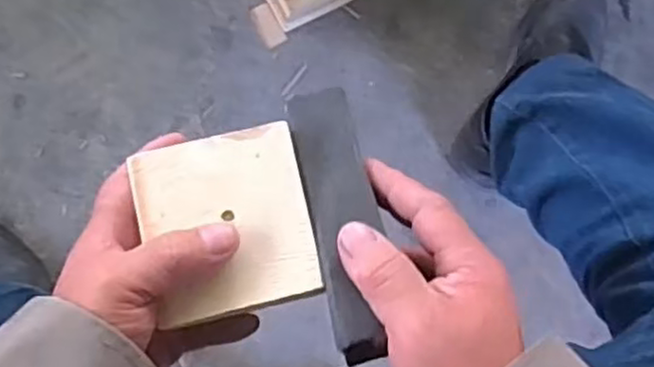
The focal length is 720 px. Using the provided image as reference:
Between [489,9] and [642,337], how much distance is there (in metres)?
0.51

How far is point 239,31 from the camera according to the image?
0.80 meters

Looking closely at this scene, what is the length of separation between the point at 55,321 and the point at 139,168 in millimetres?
88

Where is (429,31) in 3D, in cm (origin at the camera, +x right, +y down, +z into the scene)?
(12.0, -17.7, 83.4)

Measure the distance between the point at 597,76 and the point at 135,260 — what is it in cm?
53.4

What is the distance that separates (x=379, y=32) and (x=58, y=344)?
0.58 metres

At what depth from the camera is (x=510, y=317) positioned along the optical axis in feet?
1.14

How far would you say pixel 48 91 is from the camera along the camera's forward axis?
772 mm

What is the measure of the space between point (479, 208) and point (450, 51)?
0.18 metres

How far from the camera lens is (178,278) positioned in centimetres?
34.9

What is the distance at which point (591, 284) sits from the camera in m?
0.57

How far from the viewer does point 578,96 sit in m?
0.67

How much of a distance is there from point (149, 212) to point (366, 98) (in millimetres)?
472

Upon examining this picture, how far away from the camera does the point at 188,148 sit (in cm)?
38.0

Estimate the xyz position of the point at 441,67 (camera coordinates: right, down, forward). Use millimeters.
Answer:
(134, -134, 827)

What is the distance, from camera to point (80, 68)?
783 mm

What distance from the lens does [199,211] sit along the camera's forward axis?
37.6 cm

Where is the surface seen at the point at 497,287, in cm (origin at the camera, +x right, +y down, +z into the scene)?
(8.4, 5.1, 35.2)
